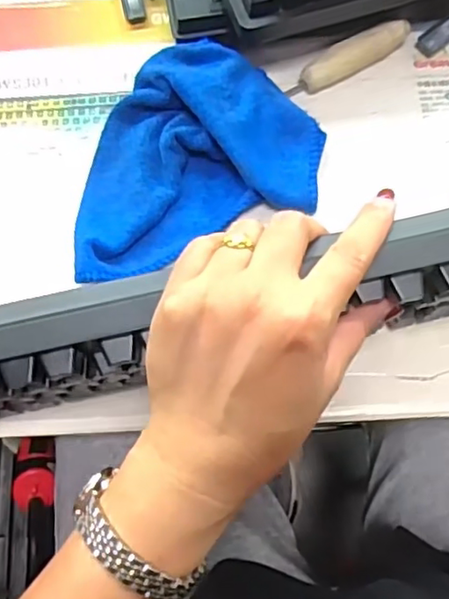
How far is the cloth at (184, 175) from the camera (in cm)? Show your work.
Edges: (92, 161), (320, 161)
True size: about 16.4 cm
Size in the image = 320 - 92 = 228 px
Focal length: about 610 px
Distance = focal length * true size / size in the image = 610 * 16.4 / 228 = 43.9 cm
